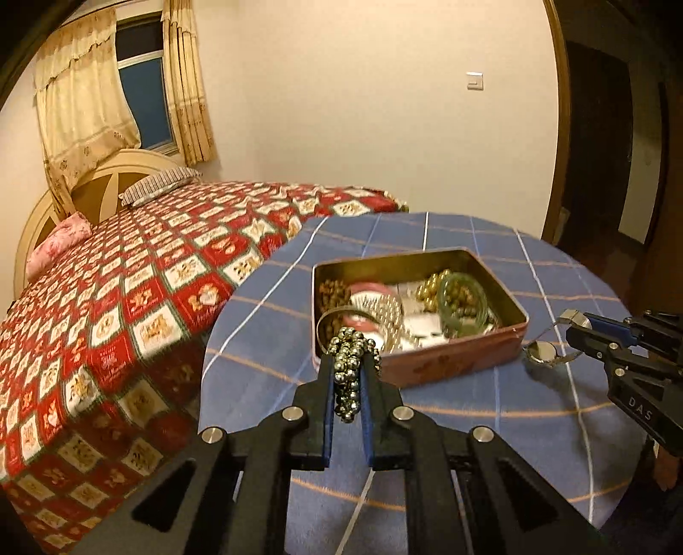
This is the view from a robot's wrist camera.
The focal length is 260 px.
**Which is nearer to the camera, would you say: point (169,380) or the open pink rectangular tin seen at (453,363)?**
open pink rectangular tin seen at (453,363)

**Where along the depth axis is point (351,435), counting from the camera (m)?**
0.184

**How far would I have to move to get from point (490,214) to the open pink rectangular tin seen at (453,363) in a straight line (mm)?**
1378

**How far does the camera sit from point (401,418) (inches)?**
2.8

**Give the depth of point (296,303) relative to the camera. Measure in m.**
0.323

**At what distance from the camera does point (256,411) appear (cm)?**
19.8

